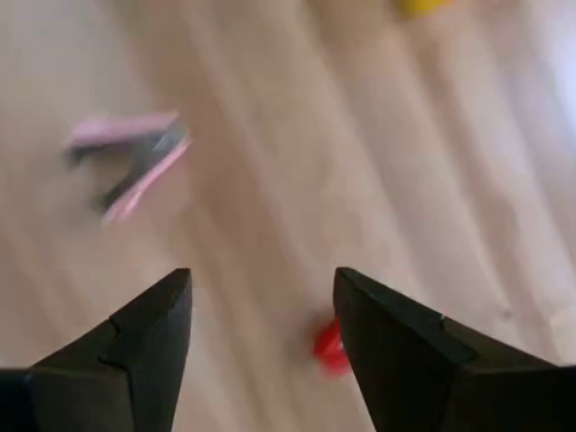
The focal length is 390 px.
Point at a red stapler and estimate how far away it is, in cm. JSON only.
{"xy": [331, 346], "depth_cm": 20.9}
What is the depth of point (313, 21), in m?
0.204
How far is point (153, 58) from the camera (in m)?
0.198
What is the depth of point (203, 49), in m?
0.200
